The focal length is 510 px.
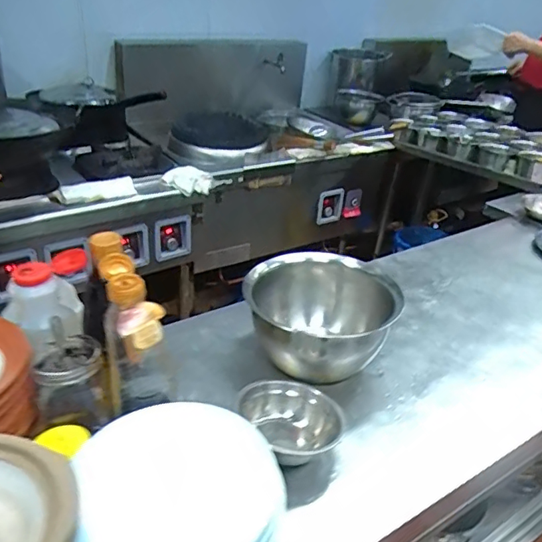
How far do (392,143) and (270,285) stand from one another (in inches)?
50.61

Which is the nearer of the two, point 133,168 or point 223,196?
point 223,196

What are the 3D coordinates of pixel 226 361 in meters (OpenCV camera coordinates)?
(-0.087, 0.174, 0.986)

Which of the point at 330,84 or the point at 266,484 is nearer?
the point at 266,484

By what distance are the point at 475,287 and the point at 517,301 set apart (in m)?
0.092

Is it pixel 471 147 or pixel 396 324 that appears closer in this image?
pixel 396 324

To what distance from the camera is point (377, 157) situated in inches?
82.02

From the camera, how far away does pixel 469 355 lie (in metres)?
0.994

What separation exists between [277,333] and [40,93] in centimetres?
181.9

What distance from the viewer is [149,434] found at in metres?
0.666

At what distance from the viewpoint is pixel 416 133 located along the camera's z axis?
79.88 inches

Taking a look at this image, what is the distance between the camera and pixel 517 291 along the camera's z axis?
1.175m

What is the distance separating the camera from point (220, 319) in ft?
3.486

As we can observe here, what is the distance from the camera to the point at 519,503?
4.191 feet

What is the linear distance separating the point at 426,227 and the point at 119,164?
1.490 meters

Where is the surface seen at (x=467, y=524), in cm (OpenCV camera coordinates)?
(40.4, 52.1, 104.9)

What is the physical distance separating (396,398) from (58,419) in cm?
53.2

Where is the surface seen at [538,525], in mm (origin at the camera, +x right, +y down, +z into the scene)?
(661, 630, 1261)

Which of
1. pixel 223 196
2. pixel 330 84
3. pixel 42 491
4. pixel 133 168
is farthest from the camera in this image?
pixel 330 84

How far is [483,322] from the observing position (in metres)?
1.073

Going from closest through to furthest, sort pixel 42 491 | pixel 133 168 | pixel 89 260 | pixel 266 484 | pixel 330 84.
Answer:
pixel 42 491
pixel 266 484
pixel 89 260
pixel 133 168
pixel 330 84

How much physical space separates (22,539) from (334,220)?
1.822m

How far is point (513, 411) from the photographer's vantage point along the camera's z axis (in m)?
0.948
